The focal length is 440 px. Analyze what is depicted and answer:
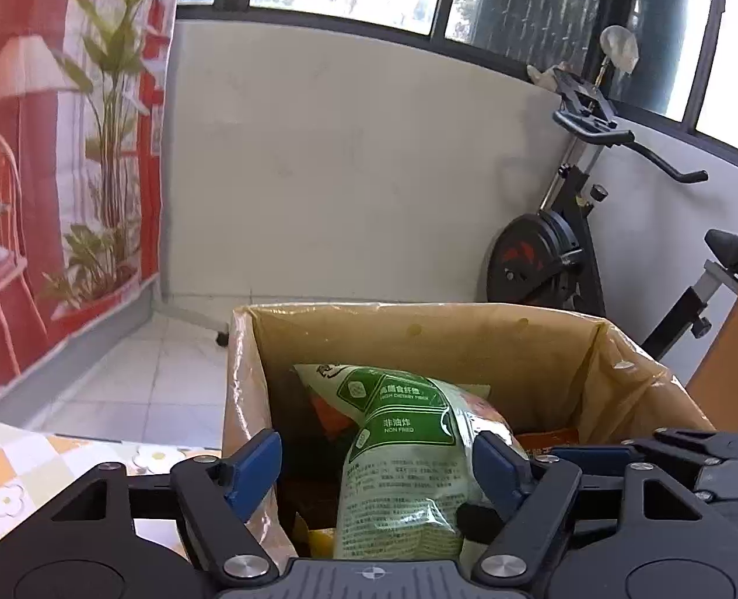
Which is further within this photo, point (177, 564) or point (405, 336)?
point (405, 336)

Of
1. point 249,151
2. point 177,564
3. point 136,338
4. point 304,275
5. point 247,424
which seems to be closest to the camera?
point 177,564

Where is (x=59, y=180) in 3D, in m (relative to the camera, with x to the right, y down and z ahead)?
(-0.690, -0.281, 0.766)

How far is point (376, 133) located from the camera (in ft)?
4.651

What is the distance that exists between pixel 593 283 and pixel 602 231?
0.366 meters

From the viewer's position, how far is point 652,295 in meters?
1.170

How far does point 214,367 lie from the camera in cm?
121.3

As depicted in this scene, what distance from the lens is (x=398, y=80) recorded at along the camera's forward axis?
1.339 metres

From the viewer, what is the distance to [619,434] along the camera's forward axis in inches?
11.21

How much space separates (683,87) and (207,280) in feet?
6.347

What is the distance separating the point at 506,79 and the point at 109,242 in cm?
140.0

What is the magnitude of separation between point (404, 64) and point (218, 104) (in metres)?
0.623

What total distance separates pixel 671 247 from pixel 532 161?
664 millimetres

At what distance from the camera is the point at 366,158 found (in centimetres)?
145.5

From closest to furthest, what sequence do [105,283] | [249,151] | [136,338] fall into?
[105,283] < [136,338] < [249,151]

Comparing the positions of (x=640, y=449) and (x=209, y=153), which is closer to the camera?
(x=640, y=449)

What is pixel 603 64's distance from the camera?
137.5cm

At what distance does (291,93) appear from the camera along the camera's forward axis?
50.85 inches

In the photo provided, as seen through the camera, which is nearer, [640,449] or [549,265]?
[640,449]

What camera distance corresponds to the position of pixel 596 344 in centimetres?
32.0

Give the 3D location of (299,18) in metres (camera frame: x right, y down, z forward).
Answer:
(-0.240, -0.969, 1.254)

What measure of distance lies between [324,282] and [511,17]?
132.3 cm

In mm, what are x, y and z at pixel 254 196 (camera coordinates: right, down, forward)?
(-395, -358, 1437)
